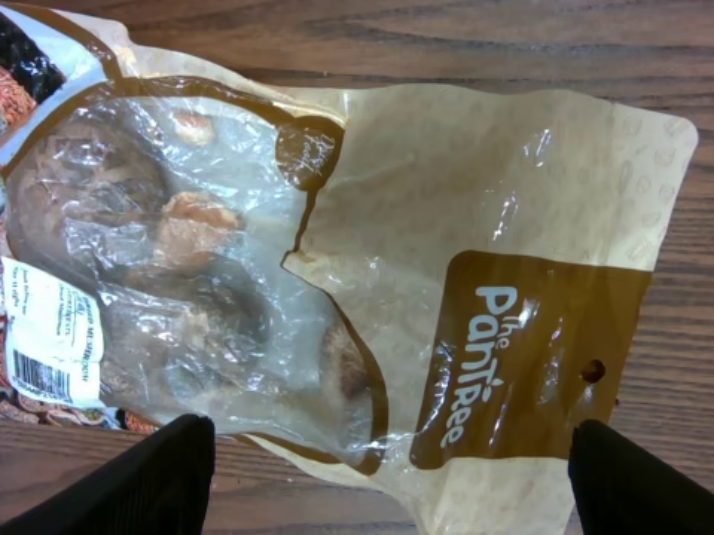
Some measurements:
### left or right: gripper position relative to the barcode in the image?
right

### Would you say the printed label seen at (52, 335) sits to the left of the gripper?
yes

